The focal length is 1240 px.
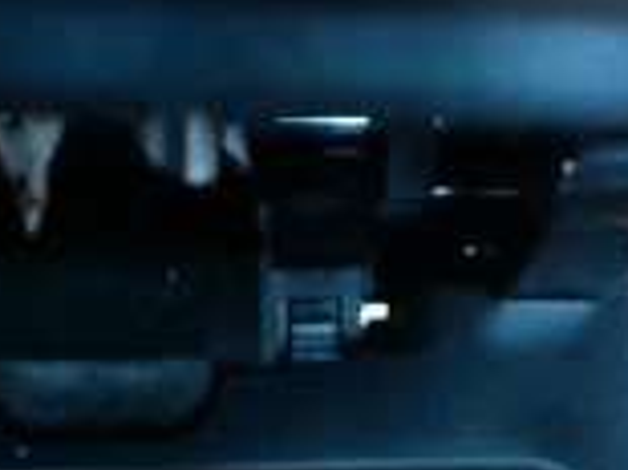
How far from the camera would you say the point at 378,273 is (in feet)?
0.440

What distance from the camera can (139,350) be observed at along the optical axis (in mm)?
94

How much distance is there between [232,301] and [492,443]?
0.133 feet

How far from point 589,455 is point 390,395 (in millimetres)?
21

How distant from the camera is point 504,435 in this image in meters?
0.124

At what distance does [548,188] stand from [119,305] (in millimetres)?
45

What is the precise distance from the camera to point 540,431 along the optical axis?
0.410ft

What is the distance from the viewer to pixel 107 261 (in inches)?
3.68

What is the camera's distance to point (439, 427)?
0.124 m

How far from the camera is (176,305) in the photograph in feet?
0.310

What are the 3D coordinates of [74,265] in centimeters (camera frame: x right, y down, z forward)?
(-1.8, 0.2, 9.3)

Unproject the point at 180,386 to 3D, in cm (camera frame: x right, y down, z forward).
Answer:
(-1.3, 1.5, 12.2)

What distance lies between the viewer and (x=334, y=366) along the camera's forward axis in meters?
0.126

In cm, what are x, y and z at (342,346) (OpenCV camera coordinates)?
(0.3, 1.1, 12.7)

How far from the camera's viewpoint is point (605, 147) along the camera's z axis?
11.2cm
